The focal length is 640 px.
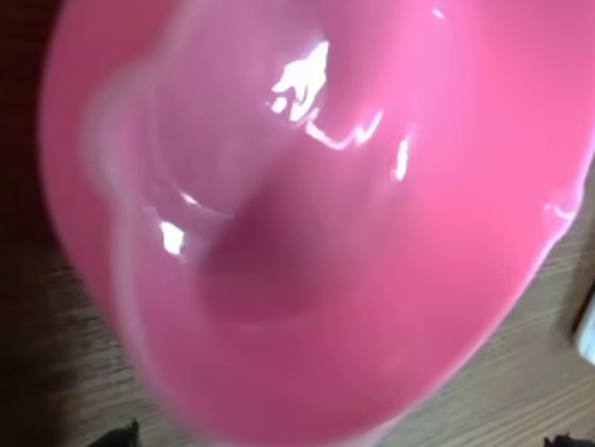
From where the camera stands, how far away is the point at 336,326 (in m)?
0.093

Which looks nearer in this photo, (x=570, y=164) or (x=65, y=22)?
(x=65, y=22)

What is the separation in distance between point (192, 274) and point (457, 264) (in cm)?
4.0

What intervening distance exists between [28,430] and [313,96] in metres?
0.063

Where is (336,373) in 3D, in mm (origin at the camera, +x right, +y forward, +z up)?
(5, 86, -21)

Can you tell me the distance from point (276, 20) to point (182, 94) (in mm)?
16

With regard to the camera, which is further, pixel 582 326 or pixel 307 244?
pixel 582 326

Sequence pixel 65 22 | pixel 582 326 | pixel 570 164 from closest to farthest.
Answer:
1. pixel 65 22
2. pixel 570 164
3. pixel 582 326

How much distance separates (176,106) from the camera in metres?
0.082

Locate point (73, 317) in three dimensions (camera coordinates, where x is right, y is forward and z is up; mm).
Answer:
(-31, 90, -13)

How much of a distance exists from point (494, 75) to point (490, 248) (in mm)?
26

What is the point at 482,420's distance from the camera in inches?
8.01

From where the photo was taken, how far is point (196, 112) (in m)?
0.084

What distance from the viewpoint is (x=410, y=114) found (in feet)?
0.324

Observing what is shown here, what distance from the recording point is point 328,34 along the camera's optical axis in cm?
8.9

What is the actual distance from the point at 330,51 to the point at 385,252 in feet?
0.105

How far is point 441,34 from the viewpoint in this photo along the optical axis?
92 mm

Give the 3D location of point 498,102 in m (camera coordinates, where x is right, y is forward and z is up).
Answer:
(0.030, 0.094, 0.018)

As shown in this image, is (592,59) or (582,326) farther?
(582,326)

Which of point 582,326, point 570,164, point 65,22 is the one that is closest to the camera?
point 65,22

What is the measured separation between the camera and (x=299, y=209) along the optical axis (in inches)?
3.87

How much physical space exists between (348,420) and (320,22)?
54mm

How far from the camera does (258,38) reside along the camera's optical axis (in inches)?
3.31
